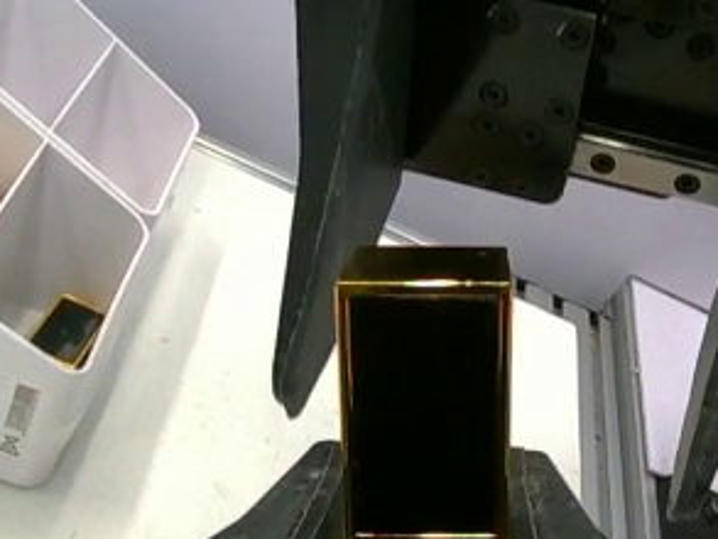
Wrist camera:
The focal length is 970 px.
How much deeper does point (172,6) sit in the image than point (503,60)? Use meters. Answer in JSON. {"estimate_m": 0.415}
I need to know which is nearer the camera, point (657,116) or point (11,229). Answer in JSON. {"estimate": "point (657,116)"}
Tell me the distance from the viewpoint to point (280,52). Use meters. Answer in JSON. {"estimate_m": 0.627}
